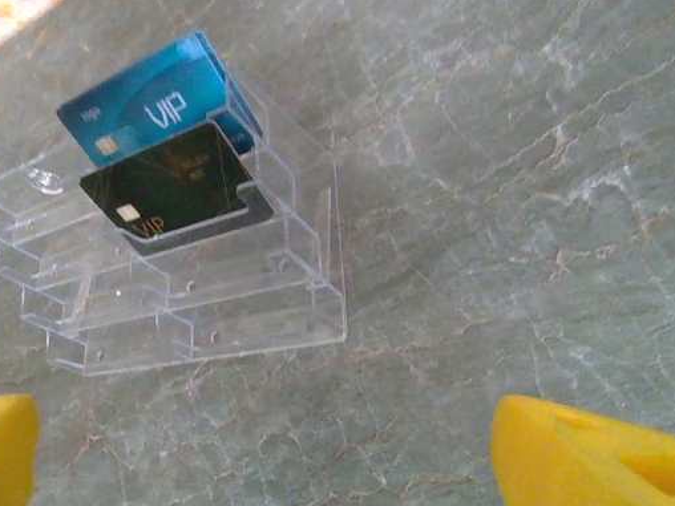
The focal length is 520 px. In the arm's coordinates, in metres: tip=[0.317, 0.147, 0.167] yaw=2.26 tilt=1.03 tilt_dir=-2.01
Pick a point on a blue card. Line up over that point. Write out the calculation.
Blue card: pixel (172, 90)
Going straight down, the gripper lands at: (486, 443)
Gap right in the image ≈ -0.080 m
Gap up in the image ≈ 0.141 m
Image right, in the arm's axes = (cos(yaw), sin(yaw)) = (cos(2.26), sin(2.26)) = (-0.636, 0.772)
Image up, in the arm's axes = (-sin(yaw), cos(yaw)) = (-0.772, -0.636)
Move = gap right · image right + gap up · image up = -0.080 · (-0.636, 0.772) + 0.141 · (-0.772, -0.636) = (-0.058, -0.151) m
Target = tip + move = (0.317, 0.147) + (-0.058, -0.151) = (0.259, -0.004) m
Distance to move = √((-0.058)² + (-0.151)²) = 0.162 m
Lined up before the move (within 0.02 m)? 0.162 ≥ 0.02, so no
